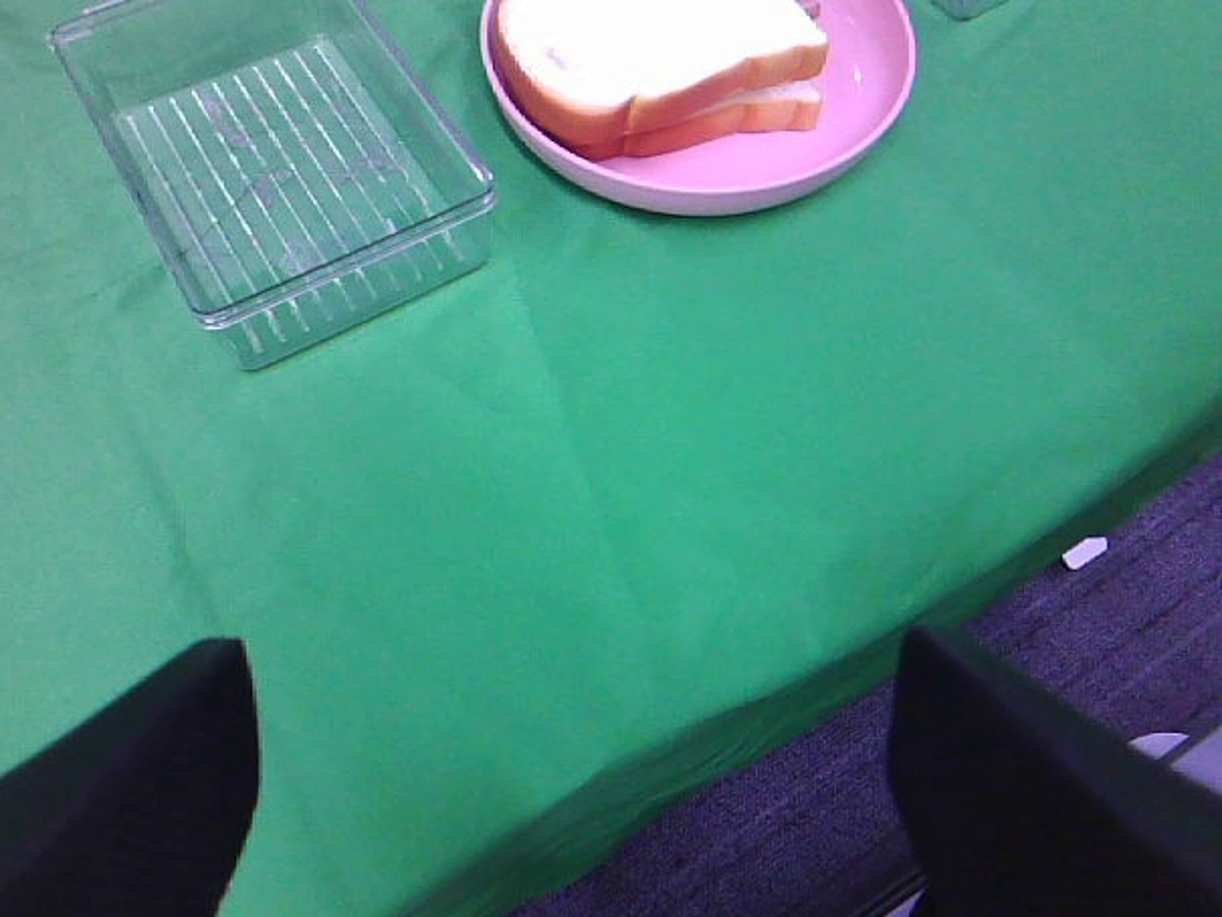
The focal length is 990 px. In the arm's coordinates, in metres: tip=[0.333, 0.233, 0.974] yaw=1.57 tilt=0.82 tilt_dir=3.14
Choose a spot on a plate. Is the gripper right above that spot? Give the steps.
Plate: at (740, 172)
Where the gripper would land: (550, 855)
Error right in the picture ≈ 0.087 m
Error up in the picture ≈ 0.302 m
Picture right, in the arm's axes = (cos(yaw), sin(yaw)) = (cos(1.57), sin(1.57)) = (0.001, 1.000)
Picture up, in the arm's axes = (-sin(yaw), cos(yaw)) = (-1.000, 0.001)
Move = error right × picture right + error up × picture up = 0.087 × (0.001, 1.000) + 0.302 × (-1.000, 0.001) = (-0.302, 0.087) m
New position = tip + move = (0.333, 0.233) + (-0.302, 0.087) = (0.031, 0.320) m
Length of the move = √((-0.302)² + 0.087²) = 0.314 m
Lined up (within 0.02 m)? 0.314 ≥ 0.02, so no
